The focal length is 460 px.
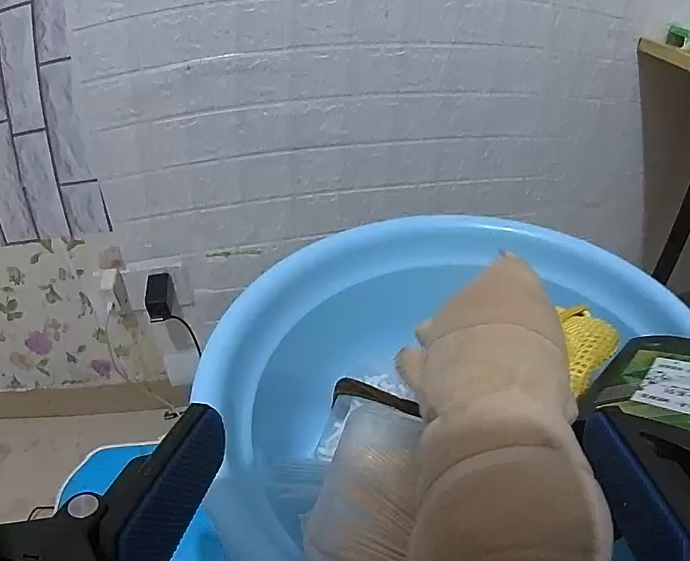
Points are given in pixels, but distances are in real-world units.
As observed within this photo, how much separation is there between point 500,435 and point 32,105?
0.72 metres

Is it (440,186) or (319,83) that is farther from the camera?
(440,186)

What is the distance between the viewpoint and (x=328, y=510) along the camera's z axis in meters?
0.14

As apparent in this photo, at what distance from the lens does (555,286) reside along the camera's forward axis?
26.8 cm

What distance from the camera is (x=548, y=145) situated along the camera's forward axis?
28.14 inches

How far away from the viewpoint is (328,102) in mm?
621

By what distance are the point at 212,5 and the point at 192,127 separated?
0.17m

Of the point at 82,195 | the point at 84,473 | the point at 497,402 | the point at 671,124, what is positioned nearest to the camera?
the point at 497,402

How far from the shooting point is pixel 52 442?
0.85 metres

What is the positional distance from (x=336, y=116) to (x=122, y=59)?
32.0cm

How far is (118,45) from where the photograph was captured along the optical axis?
0.51 meters

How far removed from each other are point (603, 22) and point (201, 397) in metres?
0.77

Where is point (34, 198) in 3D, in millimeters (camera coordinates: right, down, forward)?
(-504, -128, 614)

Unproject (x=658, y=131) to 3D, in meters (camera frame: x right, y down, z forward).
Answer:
(0.606, -0.297, 0.720)

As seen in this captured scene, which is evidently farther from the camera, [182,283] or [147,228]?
[182,283]

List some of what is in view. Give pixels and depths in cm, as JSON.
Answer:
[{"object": "blue basin", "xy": [248, 346], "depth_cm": 21.6}, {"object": "tan plush toy", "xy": [496, 452], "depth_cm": 10.5}]

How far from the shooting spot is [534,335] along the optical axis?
0.13 metres

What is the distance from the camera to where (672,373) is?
0.15 m
